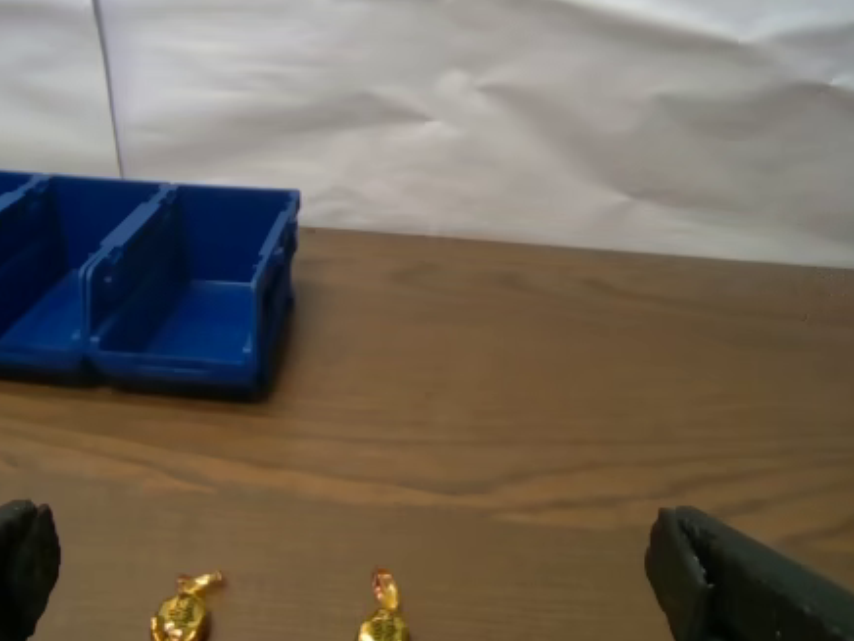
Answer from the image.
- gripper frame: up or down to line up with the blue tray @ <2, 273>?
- down
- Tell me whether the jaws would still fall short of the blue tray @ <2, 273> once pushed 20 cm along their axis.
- yes
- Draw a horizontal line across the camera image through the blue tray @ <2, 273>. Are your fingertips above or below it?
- below
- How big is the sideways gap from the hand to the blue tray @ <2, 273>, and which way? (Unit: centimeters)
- left: 24.3 cm
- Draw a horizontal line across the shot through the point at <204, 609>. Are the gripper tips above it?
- yes
